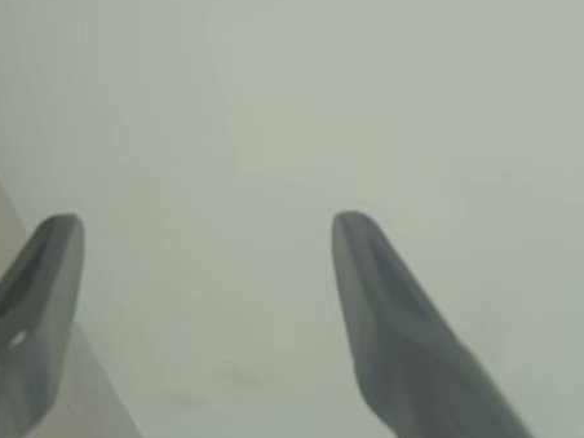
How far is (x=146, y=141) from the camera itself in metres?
0.651

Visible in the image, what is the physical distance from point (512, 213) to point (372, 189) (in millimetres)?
194

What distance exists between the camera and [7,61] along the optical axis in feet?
1.867

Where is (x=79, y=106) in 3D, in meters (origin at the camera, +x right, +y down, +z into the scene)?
(-0.213, -0.113, 0.612)

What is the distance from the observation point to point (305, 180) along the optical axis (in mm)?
725

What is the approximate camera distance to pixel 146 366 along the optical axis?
2.853 feet

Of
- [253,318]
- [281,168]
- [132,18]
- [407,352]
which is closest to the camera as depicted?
[407,352]

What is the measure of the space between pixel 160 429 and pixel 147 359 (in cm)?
16.1

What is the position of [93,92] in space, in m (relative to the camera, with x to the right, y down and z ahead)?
(-0.197, -0.126, 0.606)

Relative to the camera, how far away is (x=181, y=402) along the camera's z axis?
3.051 feet

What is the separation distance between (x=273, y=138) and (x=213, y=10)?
15.6cm

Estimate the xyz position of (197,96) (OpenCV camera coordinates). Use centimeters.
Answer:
(-9.7, -12.5, 63.1)

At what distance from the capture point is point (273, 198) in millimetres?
730

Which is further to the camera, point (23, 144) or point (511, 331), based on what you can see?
point (511, 331)

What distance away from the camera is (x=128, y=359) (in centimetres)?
85.3

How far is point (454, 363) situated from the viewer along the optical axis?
77mm

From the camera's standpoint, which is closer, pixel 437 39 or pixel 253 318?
pixel 437 39

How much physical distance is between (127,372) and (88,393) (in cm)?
39.3

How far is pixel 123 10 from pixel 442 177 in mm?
410

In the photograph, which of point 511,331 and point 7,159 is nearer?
point 7,159

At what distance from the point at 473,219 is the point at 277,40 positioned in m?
0.355

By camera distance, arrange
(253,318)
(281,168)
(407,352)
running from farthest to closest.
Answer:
(253,318)
(281,168)
(407,352)

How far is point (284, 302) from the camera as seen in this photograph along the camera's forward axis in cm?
84.1
